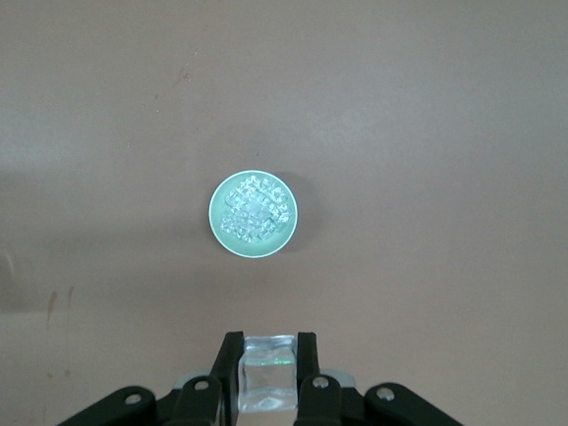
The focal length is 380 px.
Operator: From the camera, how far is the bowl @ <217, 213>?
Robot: 0.599 m
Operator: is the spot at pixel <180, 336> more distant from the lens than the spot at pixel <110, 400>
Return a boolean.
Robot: true
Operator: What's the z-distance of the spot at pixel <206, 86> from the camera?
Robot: 0.607 m
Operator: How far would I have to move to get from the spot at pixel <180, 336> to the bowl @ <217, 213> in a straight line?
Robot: 0.234 m
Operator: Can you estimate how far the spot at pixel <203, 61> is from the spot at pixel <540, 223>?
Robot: 0.612 m
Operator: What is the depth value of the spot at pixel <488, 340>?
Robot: 0.647 m
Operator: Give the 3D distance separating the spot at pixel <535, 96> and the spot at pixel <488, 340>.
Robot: 0.415 m
